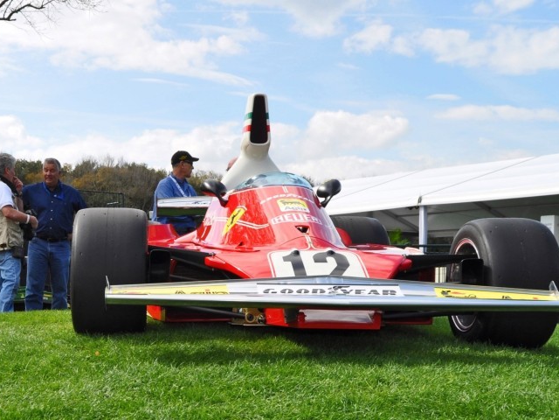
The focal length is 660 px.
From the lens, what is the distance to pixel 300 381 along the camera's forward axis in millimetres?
3219

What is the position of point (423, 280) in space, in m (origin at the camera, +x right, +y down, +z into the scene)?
(1.13, 0.55, 5.20)

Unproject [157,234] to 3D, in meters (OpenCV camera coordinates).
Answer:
(-1.12, 0.22, 6.12)

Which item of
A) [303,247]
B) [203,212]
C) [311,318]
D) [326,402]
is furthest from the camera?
[203,212]

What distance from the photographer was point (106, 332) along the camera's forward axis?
14.4 ft

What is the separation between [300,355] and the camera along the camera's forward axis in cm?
392

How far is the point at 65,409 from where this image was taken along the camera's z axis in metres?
2.81

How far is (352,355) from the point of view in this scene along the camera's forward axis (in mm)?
3951

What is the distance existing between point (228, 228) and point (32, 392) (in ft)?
8.20

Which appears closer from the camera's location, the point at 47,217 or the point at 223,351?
the point at 223,351

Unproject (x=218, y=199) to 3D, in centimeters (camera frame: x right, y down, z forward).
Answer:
(-52, -9, 566)

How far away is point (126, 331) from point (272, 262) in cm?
110

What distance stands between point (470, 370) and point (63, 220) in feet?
16.5

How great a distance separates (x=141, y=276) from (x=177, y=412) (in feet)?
5.54

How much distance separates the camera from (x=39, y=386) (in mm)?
3156

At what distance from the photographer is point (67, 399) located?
2936 millimetres

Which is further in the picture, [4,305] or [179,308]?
[4,305]

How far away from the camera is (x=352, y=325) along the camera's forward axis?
3.80 m

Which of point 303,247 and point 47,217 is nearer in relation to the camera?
point 303,247

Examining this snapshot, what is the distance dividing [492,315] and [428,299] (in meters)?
1.08

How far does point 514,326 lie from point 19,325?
147 inches

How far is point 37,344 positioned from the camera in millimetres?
4176

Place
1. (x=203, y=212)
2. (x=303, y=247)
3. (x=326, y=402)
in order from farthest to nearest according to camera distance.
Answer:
1. (x=203, y=212)
2. (x=303, y=247)
3. (x=326, y=402)
